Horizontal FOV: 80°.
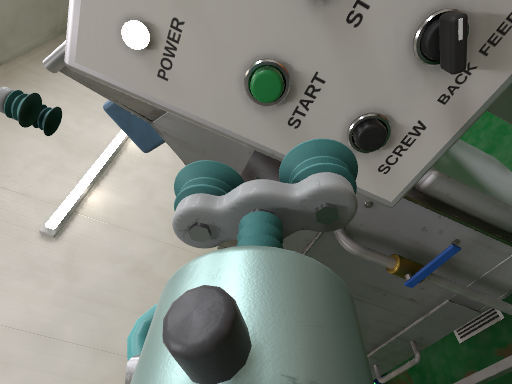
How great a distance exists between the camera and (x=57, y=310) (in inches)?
85.50

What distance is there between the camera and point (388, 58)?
0.733 feet

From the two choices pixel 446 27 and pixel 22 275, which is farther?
pixel 22 275

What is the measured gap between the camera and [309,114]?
25.1 centimetres

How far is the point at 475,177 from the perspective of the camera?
1.949 ft

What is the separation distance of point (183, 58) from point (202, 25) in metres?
0.028

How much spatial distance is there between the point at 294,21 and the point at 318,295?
0.674 feet

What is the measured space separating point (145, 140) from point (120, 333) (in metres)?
2.106

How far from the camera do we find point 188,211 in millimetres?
112

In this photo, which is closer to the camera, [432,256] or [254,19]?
[254,19]

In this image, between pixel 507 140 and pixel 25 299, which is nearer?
pixel 507 140

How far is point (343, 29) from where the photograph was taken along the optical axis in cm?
21.4

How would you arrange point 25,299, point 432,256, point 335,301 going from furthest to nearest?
1. point 25,299
2. point 432,256
3. point 335,301

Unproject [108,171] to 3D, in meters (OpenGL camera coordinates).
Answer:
(-1.526, 0.212, -3.160)

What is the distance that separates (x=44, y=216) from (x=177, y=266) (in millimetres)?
1185

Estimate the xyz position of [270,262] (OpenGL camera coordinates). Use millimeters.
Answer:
(3, -15, -65)

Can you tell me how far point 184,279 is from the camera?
0.221ft

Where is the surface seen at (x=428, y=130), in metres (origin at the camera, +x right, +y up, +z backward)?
(0.144, 0.051, -0.254)

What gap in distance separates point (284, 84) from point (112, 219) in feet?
9.623

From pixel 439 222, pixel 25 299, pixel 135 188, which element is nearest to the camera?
pixel 439 222

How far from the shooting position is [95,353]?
2.100m

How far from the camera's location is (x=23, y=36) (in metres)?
3.669

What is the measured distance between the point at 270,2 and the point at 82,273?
2704mm
